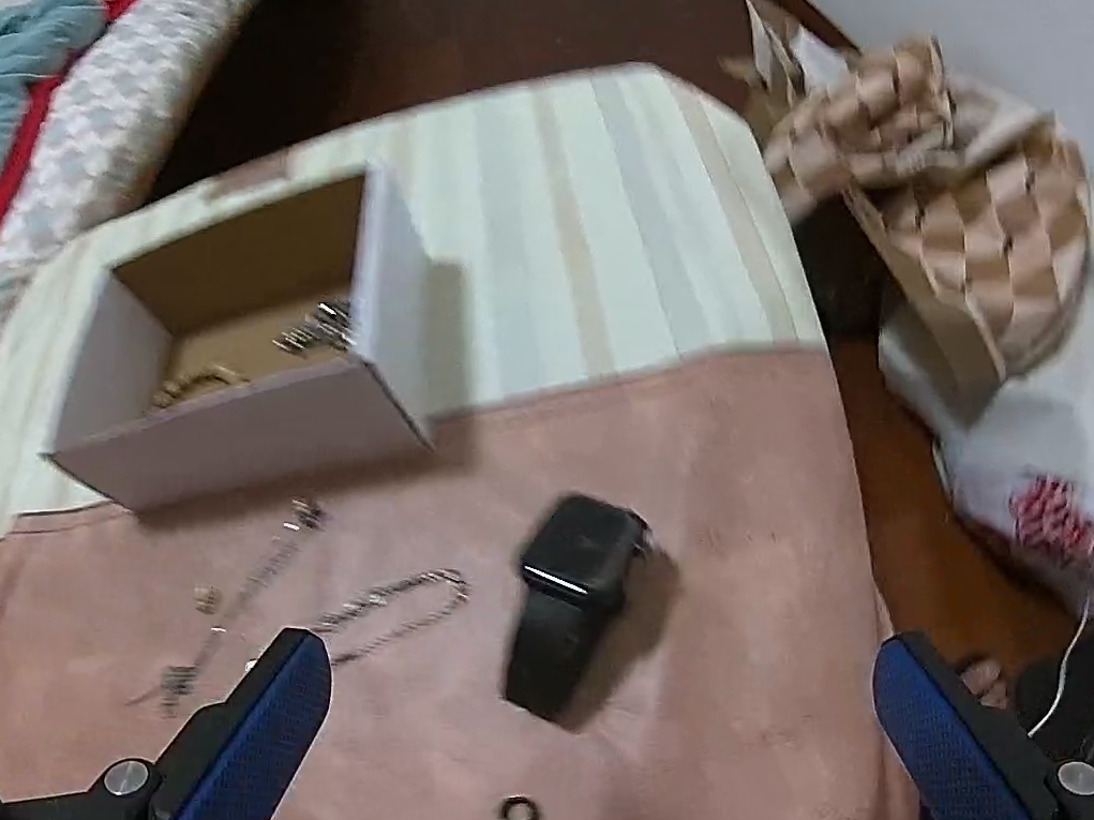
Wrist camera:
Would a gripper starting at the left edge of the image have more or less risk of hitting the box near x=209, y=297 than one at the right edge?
more
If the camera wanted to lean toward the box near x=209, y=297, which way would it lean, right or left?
left
